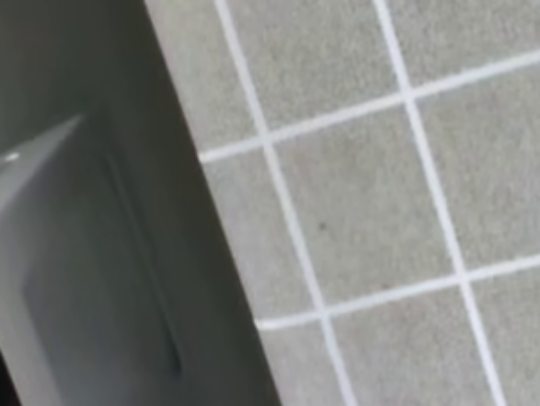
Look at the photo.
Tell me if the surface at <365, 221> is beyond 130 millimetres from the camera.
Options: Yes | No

Yes

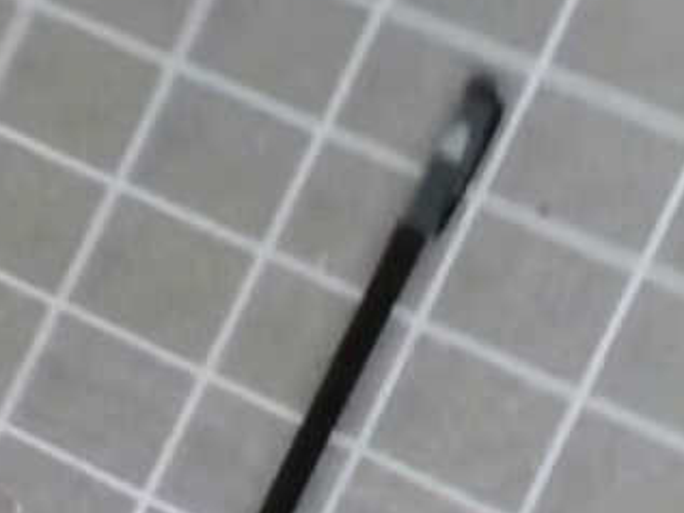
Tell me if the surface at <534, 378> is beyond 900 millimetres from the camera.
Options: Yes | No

No

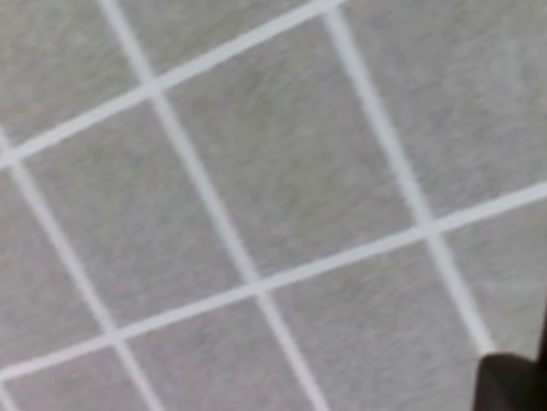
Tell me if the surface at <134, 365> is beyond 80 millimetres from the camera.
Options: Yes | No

Yes

